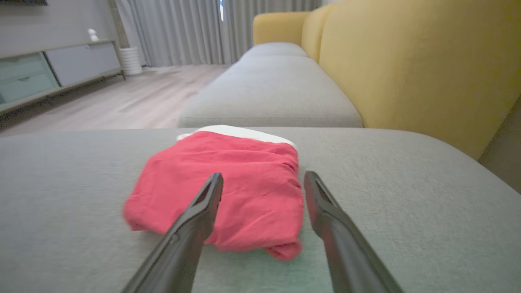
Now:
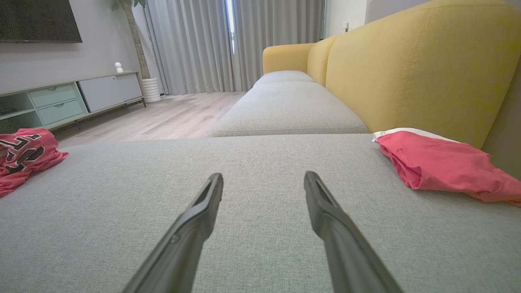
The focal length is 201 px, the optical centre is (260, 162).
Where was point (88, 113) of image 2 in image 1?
[60, 87]
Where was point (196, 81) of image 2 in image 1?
[181, 52]
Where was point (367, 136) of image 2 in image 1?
[361, 131]
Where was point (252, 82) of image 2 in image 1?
[241, 55]
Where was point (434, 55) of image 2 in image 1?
[448, 32]
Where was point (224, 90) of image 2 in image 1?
[211, 62]
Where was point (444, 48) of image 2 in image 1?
[462, 23]
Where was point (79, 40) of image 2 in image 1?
[44, 3]
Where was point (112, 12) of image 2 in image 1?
out of view
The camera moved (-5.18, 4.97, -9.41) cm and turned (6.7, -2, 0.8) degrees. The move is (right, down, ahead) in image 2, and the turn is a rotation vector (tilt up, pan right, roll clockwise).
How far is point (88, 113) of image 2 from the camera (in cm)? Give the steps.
In image 1: (60, 87)
Lens distortion: too large to triangulate
Depth ≈ 203.6 cm
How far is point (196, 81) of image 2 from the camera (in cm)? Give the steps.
In image 1: (181, 52)
Lens distortion: small
Corrected for the turn = (181, 52) rotated by (-6.7, 2, -0.8) degrees = (192, 83)
Disparity in x = 192 - 196 = -4 px, too small to triangulate
Depth ≈ 370.0 cm
